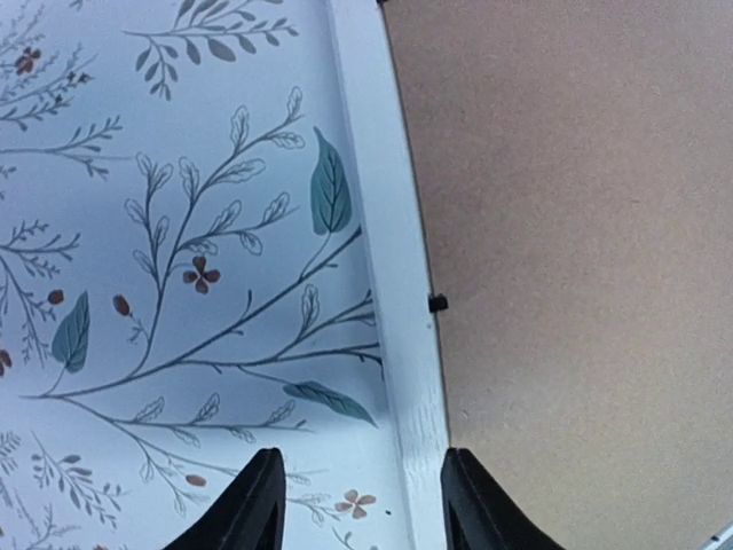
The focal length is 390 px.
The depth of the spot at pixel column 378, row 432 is 13.2 centimetres.
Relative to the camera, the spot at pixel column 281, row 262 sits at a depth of 12.4 centimetres.
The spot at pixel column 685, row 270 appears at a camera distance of 13.5 centimetres.
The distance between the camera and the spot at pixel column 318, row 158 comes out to 12.3 centimetres.
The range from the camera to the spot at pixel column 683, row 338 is 13.7 centimetres.
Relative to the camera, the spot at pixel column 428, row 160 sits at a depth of 12.1 centimetres.
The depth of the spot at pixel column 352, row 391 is 13.0 centimetres.
